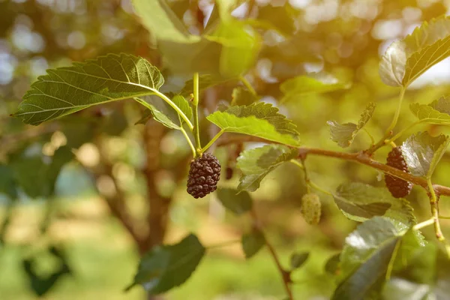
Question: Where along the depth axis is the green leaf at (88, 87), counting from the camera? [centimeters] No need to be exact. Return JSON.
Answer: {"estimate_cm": 24}

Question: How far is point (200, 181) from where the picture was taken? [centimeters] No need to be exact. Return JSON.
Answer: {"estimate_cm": 25}

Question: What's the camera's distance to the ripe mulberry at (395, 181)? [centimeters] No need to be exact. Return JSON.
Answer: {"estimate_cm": 27}

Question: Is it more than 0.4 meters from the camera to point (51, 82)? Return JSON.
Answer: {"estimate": false}

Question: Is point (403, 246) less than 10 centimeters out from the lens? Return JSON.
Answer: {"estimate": false}

